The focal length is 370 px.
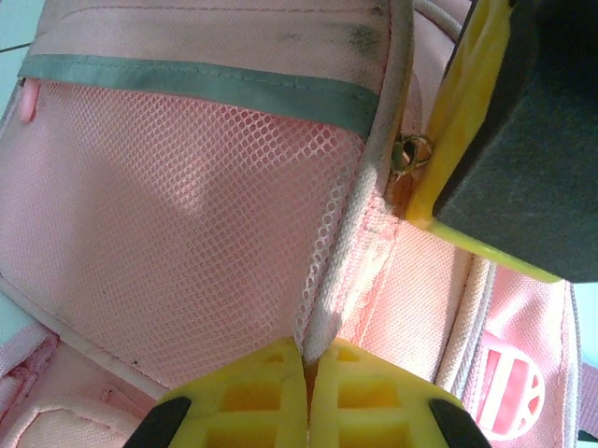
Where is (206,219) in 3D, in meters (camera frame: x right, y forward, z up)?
(-0.026, 0.105, 0.002)

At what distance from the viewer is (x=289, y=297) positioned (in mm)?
92

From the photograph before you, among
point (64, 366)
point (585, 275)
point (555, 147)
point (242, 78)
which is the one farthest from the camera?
point (64, 366)

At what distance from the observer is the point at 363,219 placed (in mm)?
83

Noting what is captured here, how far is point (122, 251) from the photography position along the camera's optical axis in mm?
122

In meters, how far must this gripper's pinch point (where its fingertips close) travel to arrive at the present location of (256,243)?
0.032

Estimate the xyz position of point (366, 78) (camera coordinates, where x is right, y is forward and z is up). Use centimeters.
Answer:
(1.5, 8.0, 3.2)

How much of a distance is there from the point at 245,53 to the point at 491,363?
0.401 feet

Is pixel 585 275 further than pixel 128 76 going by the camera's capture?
No

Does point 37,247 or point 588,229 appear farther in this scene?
point 37,247

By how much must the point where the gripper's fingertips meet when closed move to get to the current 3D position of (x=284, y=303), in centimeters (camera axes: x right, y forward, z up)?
(-0.5, -0.1, 1.5)

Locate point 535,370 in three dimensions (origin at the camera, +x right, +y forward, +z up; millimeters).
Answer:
(79, 120, -47)

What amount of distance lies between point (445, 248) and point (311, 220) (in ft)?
0.150

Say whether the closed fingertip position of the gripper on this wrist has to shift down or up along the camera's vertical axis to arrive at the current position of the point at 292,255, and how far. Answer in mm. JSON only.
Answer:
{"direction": "up", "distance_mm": 27}

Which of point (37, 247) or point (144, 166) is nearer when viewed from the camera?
point (144, 166)

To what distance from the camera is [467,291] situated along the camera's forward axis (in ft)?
0.352

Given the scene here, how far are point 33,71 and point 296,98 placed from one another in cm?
12.9

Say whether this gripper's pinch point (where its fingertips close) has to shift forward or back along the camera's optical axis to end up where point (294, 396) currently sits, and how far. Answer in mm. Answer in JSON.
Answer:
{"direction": "back", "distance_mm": 28}

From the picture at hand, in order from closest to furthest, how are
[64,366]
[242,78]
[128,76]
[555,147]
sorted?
[555,147] < [242,78] < [128,76] < [64,366]

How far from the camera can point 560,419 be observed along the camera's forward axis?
0.402ft

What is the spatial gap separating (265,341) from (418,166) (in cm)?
5.8

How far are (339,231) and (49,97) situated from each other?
13.4 cm

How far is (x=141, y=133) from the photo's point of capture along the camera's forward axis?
11.4cm

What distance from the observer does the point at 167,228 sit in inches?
4.40

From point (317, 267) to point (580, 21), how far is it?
61 mm

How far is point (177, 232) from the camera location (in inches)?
4.34

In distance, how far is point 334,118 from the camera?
8.3 centimetres
